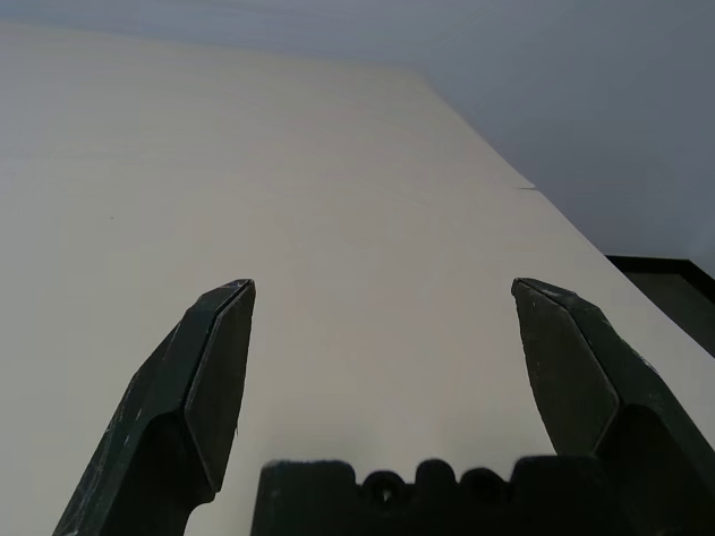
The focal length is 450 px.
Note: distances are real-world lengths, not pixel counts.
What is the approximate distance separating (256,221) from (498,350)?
195mm

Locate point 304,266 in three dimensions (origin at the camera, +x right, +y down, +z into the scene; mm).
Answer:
(-36, -1, 296)

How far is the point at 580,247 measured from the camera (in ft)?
1.232

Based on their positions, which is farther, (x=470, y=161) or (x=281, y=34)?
(x=281, y=34)

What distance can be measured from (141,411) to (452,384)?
179 mm

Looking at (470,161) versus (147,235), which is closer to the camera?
(147,235)

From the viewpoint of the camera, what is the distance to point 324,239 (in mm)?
328

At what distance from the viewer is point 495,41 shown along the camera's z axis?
0.835 meters

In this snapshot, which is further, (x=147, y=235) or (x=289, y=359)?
(x=147, y=235)

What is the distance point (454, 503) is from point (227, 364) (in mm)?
58

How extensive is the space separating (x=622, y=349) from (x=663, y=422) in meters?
0.017

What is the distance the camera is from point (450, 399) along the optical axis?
0.219 m

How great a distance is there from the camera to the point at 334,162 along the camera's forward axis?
45.8cm

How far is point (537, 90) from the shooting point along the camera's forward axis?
0.922 m

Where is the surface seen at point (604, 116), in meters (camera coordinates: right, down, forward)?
(0.552, -0.339, 0.997)

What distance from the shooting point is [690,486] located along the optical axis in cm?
6.6

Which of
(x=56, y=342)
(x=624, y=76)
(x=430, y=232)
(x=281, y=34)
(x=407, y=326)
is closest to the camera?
(x=56, y=342)

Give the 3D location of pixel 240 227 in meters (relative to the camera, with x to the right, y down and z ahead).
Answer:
(-0.086, -0.030, 0.328)

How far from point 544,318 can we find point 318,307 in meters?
0.171

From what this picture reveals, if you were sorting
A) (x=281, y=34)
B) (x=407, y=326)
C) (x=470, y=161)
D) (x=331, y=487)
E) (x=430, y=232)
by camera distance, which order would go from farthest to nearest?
1. (x=281, y=34)
2. (x=470, y=161)
3. (x=430, y=232)
4. (x=407, y=326)
5. (x=331, y=487)

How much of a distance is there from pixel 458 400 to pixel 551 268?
0.558 ft

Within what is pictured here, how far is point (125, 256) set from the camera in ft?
0.910

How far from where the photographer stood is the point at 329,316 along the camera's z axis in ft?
0.844
